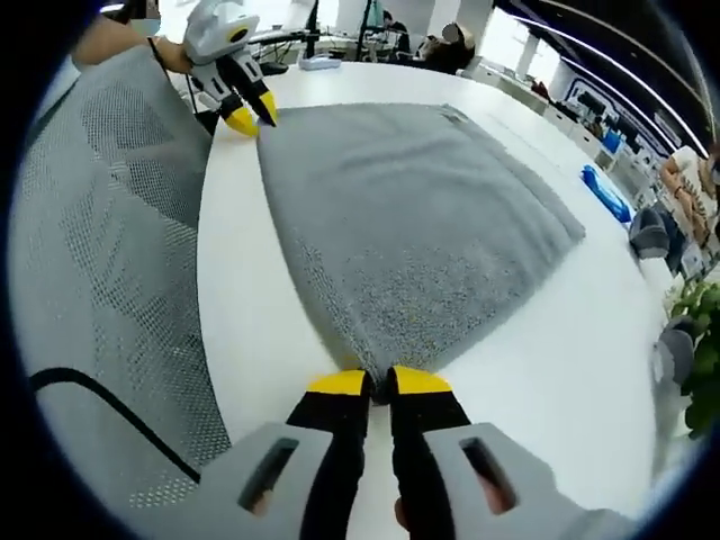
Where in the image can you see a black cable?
[97, 389]

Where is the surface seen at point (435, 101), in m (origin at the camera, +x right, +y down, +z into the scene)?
(0.135, -0.338, 0.404)

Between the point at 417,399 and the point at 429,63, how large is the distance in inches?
96.97

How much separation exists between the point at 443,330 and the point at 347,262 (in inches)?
2.97

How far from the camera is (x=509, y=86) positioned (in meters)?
2.123

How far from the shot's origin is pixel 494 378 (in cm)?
12.5

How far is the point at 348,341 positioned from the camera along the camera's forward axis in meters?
0.130

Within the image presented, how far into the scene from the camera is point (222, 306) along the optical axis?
0.422 feet

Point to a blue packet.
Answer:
[606, 195]

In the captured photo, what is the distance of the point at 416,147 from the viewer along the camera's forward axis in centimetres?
25.4

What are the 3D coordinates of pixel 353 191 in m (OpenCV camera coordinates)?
(-0.015, -0.060, 0.194)

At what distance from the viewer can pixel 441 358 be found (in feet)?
0.421

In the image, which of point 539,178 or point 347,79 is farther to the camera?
point 347,79

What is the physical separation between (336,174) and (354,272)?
0.336 feet

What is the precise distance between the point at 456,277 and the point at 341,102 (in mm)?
333

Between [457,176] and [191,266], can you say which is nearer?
[191,266]

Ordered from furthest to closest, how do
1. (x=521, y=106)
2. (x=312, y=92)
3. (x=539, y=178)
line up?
1. (x=521, y=106)
2. (x=312, y=92)
3. (x=539, y=178)

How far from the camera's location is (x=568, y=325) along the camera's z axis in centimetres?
15.3

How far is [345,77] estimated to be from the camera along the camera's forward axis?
0.443 meters
